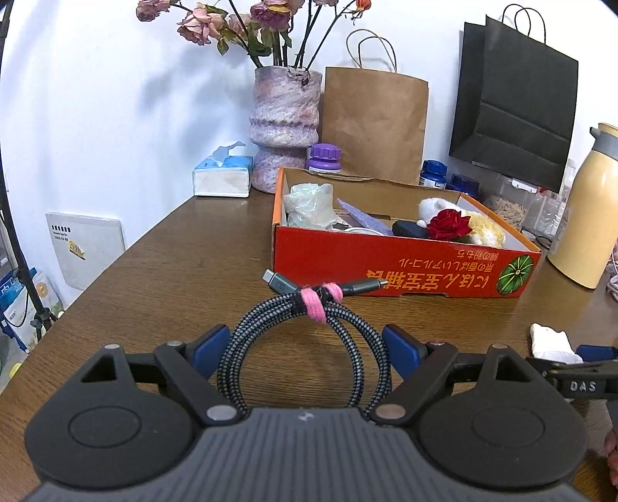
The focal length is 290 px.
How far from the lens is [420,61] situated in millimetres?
466

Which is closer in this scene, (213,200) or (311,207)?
(311,207)

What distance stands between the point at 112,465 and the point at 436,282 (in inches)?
11.66

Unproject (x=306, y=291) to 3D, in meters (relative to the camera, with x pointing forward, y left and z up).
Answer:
(0.152, 0.001, -0.018)

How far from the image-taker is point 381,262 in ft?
0.84

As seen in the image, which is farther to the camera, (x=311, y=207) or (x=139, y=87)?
(x=139, y=87)

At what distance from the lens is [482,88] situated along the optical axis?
1.274ft

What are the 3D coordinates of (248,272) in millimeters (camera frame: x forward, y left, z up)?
(300, 61, -16)

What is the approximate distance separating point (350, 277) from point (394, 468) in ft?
0.75

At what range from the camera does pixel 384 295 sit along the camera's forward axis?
11.09 inches

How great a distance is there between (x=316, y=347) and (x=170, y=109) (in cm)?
63.5

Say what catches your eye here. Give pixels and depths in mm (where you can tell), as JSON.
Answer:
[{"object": "purple-lid bottle", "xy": [324, 156], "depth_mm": 475}, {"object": "purple sheet", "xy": [363, 216]}]

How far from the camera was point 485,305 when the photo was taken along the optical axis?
11.27 inches

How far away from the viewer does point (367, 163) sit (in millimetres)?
518

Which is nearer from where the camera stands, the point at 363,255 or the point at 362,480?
the point at 362,480

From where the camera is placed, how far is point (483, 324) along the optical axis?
0.26 metres

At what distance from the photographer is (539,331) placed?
22.9 centimetres

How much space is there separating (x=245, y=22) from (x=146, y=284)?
0.47m
